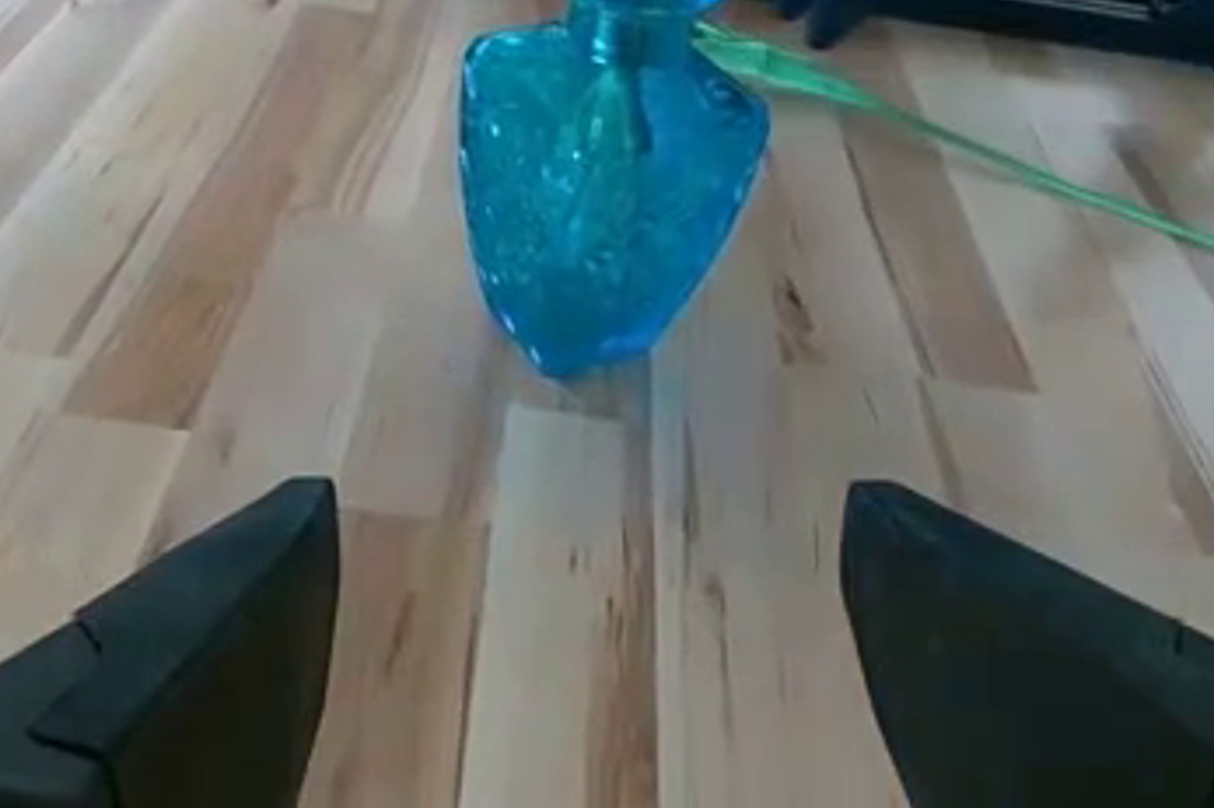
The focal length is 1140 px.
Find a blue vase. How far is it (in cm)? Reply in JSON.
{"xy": [613, 127], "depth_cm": 30.1}
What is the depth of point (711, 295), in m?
0.398
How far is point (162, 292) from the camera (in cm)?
36.5
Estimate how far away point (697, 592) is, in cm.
29.6
